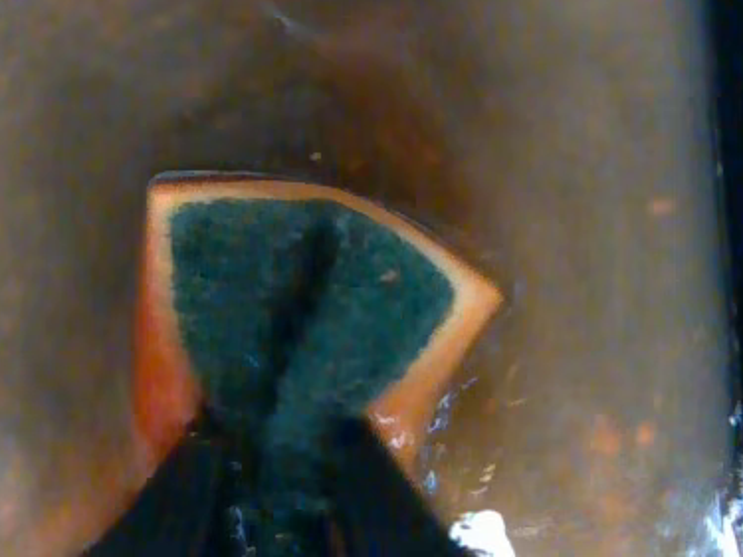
<question>Sideways adjustment for the sponge at pixel 314,290? I need it in mm.</question>
<answer>5 mm right.</answer>
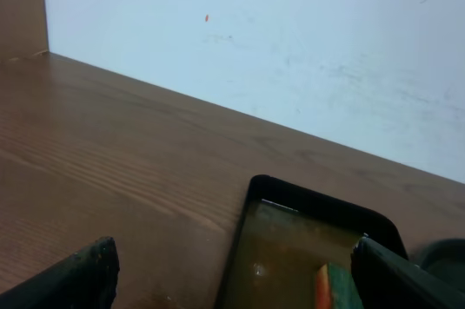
<question>Sideways adjustment for the rectangular dark pan at pixel 304,213? I need it in mm.</question>
<answer>89 mm right.</answer>
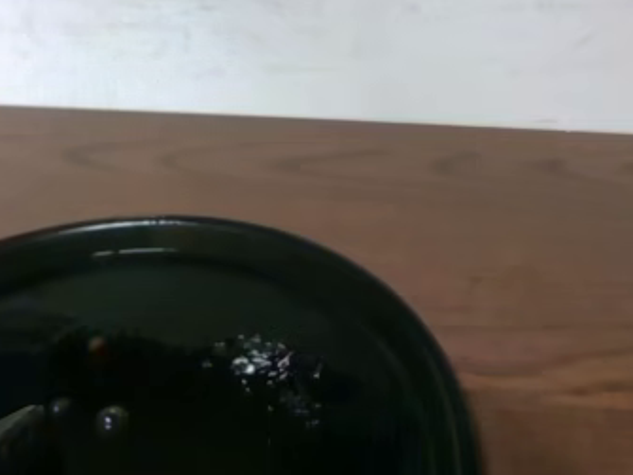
<question>Sideways adjustment for the tray at pixel 191,375? I need it in mm.</question>
<answer>86 mm left.</answer>
